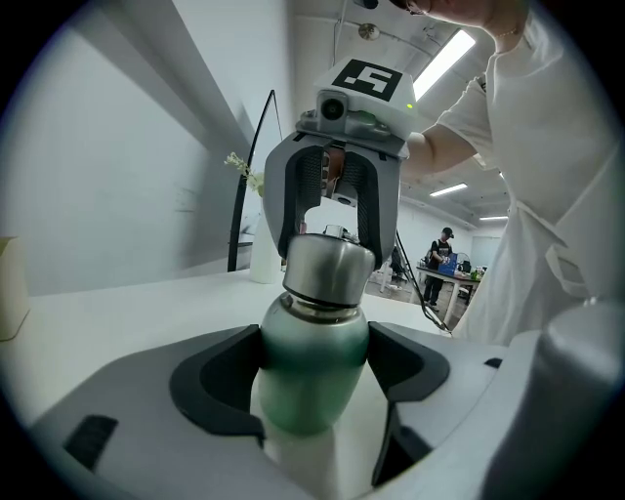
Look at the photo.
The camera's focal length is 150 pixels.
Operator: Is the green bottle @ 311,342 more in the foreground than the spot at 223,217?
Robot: yes
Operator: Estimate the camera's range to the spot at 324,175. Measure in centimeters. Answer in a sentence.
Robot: The range from the camera to the spot at 324,175 is 14.4 cm.
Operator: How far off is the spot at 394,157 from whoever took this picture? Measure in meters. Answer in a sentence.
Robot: From where the picture was taken, the spot at 394,157 is about 0.102 m away.
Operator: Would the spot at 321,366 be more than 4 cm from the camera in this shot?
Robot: yes
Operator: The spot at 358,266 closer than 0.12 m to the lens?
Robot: yes
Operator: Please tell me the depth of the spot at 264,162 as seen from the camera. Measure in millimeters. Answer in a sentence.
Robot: The spot at 264,162 has a depth from the camera of 822 mm.
